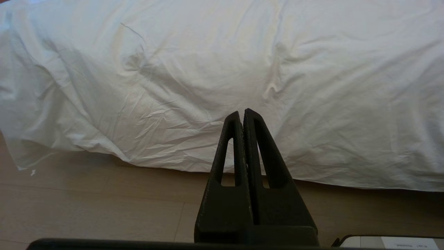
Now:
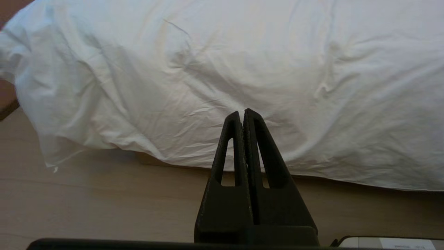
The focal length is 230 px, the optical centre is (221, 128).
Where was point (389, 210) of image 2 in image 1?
[358, 208]
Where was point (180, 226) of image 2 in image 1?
[152, 227]
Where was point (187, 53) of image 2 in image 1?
[141, 56]
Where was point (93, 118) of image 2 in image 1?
[58, 121]
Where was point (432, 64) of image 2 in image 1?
[371, 64]
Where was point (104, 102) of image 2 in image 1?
[67, 105]
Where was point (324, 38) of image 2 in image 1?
[272, 39]
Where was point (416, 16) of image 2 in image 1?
[359, 17]
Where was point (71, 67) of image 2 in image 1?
[31, 71]
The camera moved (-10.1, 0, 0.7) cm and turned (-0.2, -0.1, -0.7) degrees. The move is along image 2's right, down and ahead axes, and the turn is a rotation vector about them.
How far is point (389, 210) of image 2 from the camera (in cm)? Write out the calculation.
Match in image 1: (358, 208)
Lens distortion: small
With the camera's turn undone = (358, 208) rotated by (0.2, 0.1, 0.7) degrees = (357, 209)
Shift in x = 357 - 389 = -32 px
Pixels from centre = 357 - 221 = 136 px
Depth = (focal length * move right - pixels from centre * move ahead) / shift = (230 * (-10.1) - 136 * 0.7) / (-32) = (-2323 - 95.2) / (-32) = -2418.2 / (-32) = 75.6 cm
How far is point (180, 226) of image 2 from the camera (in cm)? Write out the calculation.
Match in image 1: (152, 227)
Lens distortion: small
With the camera's turn undone = (152, 227) rotated by (0.2, 0.1, 0.7) degrees = (151, 225)
Shift in x = 151 - 180 = -29 px
Pixels from centre = 151 - 221 = -70 px
Depth = (focal length * move right - pixels from centre * move ahead) / shift = (230 * (-10.1) - (-70) * 0.7) / (-29) = (-2323 - (-49)) / (-29) = -2274 / (-29) = 78.4 cm
